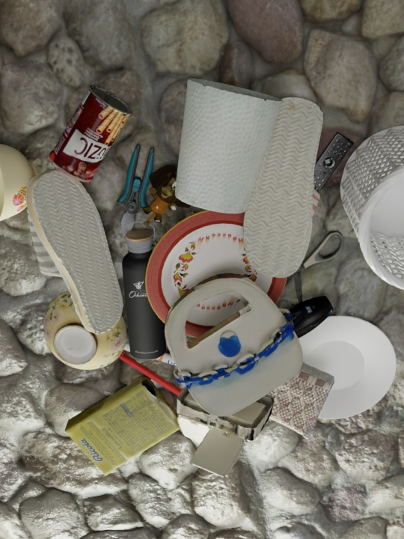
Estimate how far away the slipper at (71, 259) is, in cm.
104.9
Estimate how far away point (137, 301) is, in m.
1.070
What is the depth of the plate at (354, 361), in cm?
118.7
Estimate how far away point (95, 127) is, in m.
0.953
